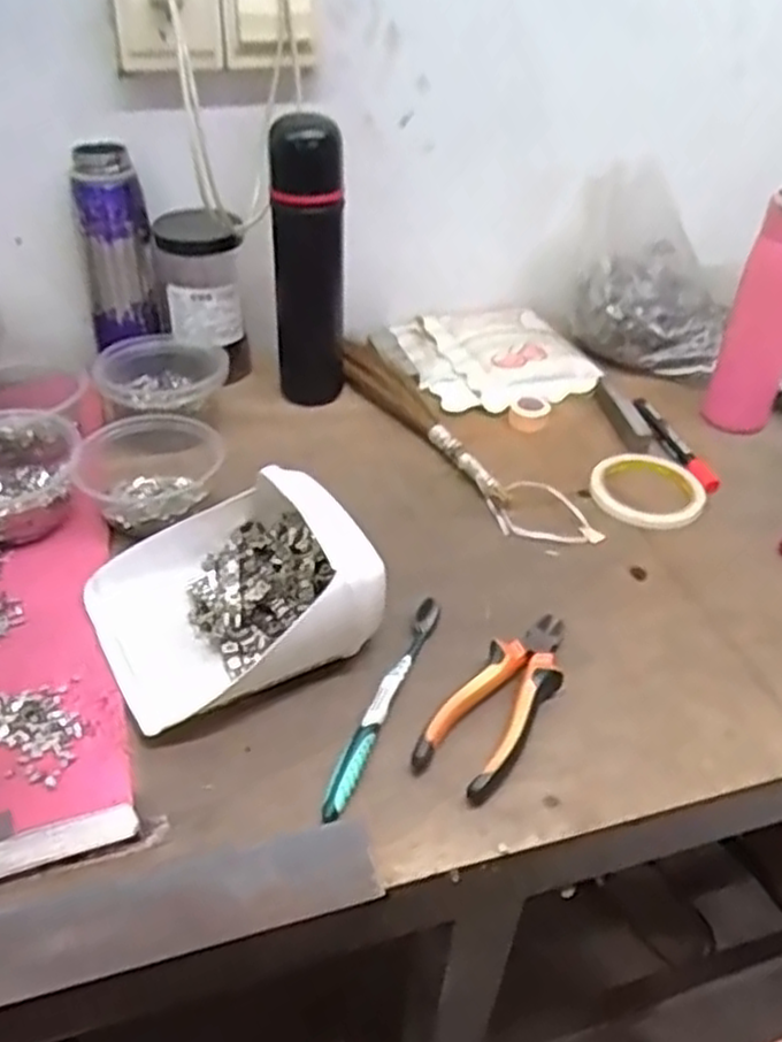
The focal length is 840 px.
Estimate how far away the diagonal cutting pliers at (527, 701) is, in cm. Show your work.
Edges: (564, 628), (467, 790)
Actual size across the line of sight ≈ 12.4 cm
Size in pixels = √((564 − 467)² + (790 − 628)²) = 189 px
Distance = focal length × actual size / size in pixels = 840 × 12.4 / 189 = 55.1 cm
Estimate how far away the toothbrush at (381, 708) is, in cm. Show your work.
Edges: (433, 598), (322, 823)
Actual size across the line of sight ≈ 16.4 cm
Size in pixels = √((433 − 322)² + (823 − 598)²) = 251 px
Distance = focal length × actual size / size in pixels = 840 × 16.4 / 251 = 54.9 cm
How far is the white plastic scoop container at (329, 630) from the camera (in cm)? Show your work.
Edges: (103, 653), (365, 535)
Actual size across the line of sight ≈ 19.5 cm
Size in pixels = √((365 − 103)² + (653 − 535)²) = 287 px
Distance = focal length × actual size / size in pixels = 840 × 19.5 / 287 = 57.1 cm
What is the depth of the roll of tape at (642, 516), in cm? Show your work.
Edges: (589, 476), (705, 506)
Actual size across the line of sight ≈ 10.5 cm
Size in pixels = √((705 − 589)² + (506 − 476)²) = 120 px
Distance = focal length × actual size / size in pixels = 840 × 10.5 / 120 = 73.5 cm
